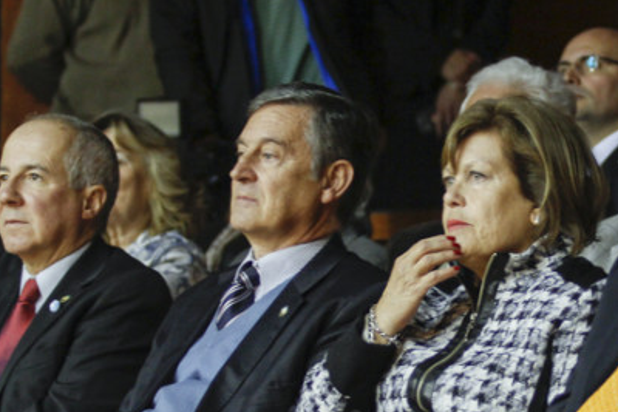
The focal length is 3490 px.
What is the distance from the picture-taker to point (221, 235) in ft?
29.4

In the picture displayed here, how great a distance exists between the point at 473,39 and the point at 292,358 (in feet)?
16.3

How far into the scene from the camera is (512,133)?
6.15 metres

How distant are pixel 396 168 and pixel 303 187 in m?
4.08

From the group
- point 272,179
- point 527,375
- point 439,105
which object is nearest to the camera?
point 527,375

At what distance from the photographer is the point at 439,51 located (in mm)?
10969

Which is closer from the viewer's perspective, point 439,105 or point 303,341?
point 303,341

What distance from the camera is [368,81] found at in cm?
1090

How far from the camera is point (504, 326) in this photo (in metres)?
5.79

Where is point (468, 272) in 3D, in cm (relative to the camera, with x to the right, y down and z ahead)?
(28, 12, 616)

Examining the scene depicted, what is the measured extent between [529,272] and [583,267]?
5.0 inches

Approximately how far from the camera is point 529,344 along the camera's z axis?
5693 millimetres

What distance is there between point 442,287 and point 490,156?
246mm

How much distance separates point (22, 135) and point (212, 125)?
10.3 ft

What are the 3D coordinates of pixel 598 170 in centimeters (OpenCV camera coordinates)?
(52, -6, 625)

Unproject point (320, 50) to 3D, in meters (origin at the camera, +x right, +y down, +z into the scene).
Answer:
(0.04, -0.48, 10.67)

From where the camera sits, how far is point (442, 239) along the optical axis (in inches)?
232

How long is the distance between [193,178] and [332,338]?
11.6ft

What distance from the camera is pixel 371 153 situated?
7.01 m

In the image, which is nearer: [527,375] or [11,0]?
[527,375]

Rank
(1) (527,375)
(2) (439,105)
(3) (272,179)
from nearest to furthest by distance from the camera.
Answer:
(1) (527,375) < (3) (272,179) < (2) (439,105)

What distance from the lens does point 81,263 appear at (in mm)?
7184
